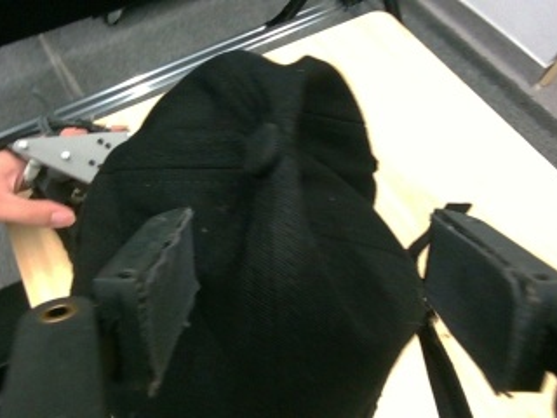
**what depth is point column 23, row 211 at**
0.315 m

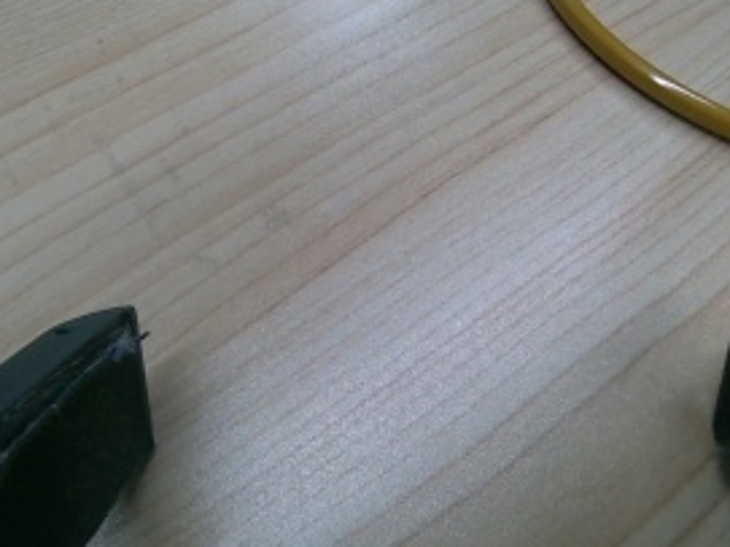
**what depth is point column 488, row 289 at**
0.121 m

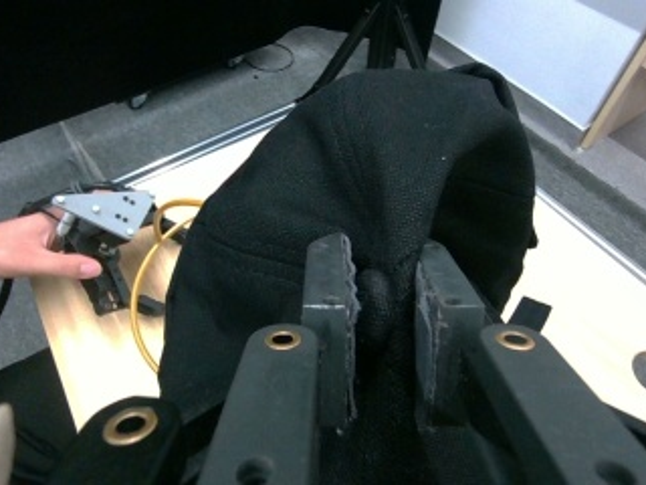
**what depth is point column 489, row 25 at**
1.608 m

